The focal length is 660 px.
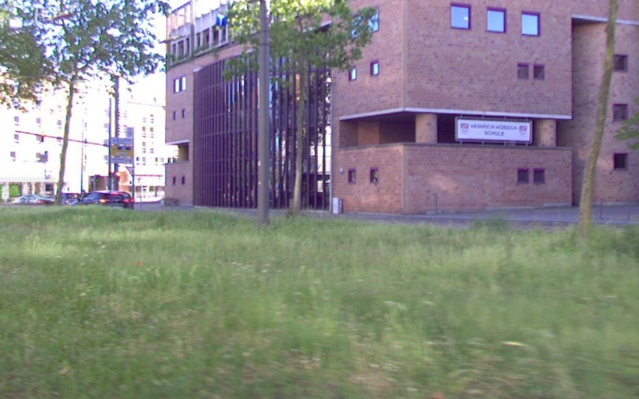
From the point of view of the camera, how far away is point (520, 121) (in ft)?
145

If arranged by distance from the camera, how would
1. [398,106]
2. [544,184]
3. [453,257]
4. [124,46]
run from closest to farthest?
[453,257] → [124,46] → [398,106] → [544,184]

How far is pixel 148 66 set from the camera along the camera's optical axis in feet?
114

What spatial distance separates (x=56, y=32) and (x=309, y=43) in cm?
1684

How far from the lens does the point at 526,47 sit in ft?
136

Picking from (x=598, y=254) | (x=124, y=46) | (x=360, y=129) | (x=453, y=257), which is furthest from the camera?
(x=360, y=129)

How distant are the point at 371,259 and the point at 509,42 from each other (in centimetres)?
3201

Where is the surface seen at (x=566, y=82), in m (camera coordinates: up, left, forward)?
(7.53, -16.32, 42.39)

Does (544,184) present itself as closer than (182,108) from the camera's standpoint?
Yes

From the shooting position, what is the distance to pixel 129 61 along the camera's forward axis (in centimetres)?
3180

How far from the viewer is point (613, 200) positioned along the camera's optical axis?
43.7 meters

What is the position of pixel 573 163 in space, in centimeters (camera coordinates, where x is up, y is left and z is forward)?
(243, -1765, 4475)

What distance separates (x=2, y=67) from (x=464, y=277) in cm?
3264

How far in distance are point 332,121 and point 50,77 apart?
1814 cm

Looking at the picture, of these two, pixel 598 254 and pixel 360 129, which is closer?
pixel 598 254

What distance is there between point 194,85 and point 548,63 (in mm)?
36324

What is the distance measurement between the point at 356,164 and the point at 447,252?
30715 millimetres

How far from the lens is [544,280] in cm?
892

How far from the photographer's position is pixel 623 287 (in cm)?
813

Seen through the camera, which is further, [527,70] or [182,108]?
[182,108]

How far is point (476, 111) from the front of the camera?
40581 mm

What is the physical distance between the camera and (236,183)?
51.1 meters

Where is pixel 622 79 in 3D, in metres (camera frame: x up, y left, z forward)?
(7.97, -20.70, 43.59)
